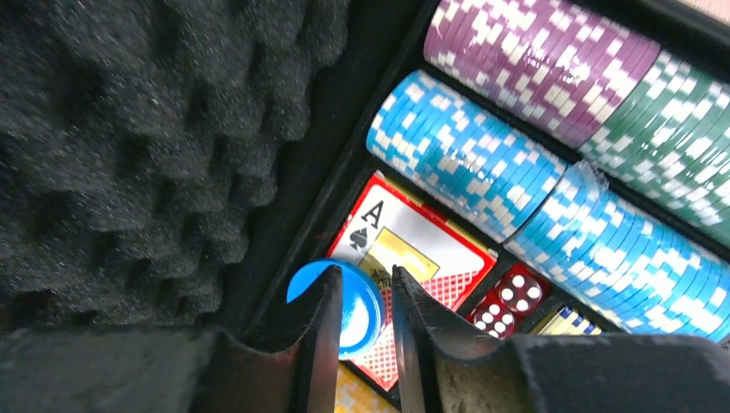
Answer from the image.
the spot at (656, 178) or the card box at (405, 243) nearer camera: The spot at (656, 178).
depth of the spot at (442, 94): 139 millimetres.
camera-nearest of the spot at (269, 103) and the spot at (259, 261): The spot at (269, 103).
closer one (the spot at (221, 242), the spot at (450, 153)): The spot at (450, 153).
